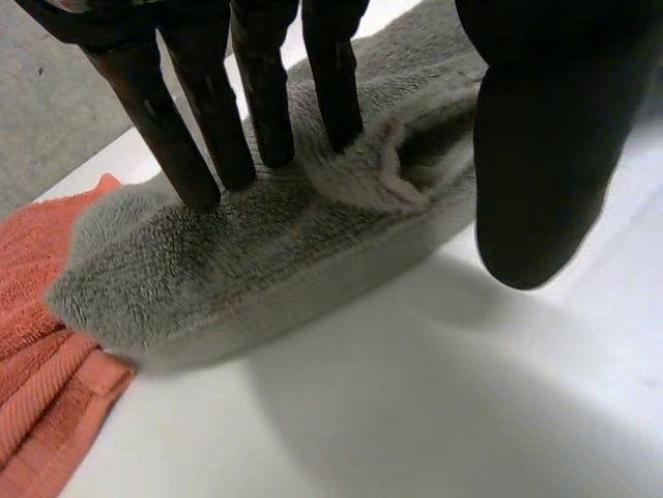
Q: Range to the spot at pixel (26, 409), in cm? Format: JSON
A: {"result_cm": 16.9}
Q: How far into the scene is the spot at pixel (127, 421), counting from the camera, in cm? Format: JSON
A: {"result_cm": 16.2}
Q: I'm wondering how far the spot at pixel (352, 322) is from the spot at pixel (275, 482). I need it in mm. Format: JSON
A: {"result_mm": 60}
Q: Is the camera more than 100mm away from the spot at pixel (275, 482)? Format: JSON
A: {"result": true}
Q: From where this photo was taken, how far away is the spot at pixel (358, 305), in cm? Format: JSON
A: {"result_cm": 15.9}
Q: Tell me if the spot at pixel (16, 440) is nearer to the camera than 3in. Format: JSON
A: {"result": false}
